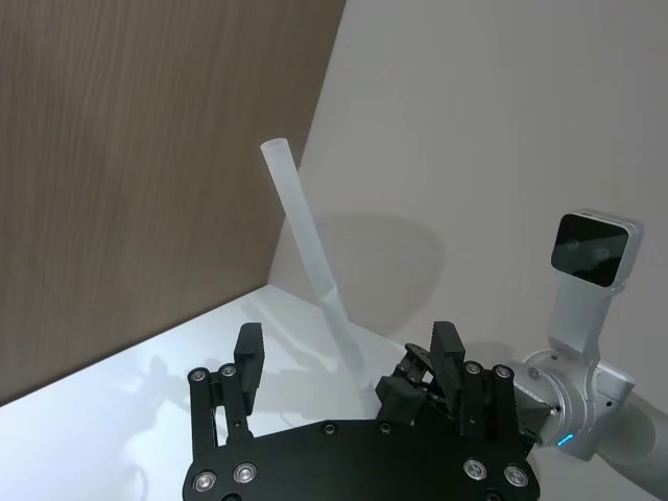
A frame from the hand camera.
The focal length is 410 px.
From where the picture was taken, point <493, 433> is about 141 mm away.
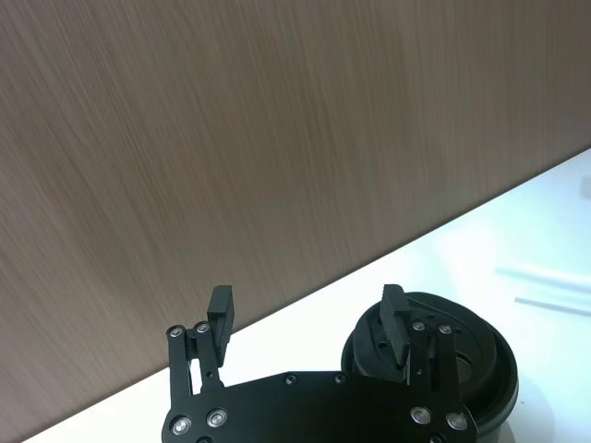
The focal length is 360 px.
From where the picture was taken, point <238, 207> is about 371 mm away.
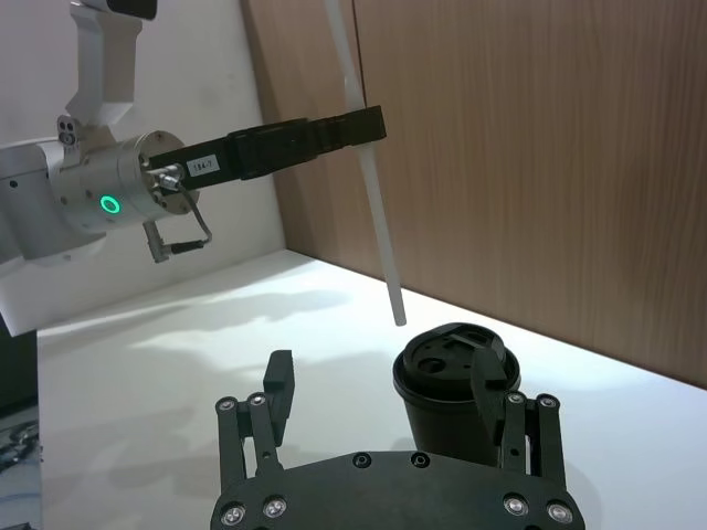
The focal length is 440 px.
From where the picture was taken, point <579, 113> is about 406 mm away.
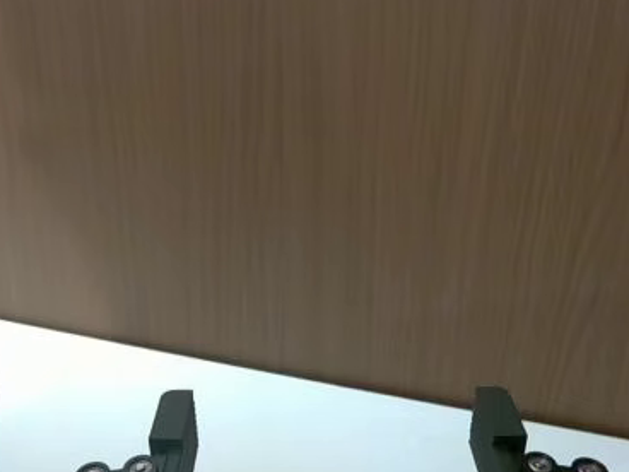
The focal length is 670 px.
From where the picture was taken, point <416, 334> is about 436 mm away.
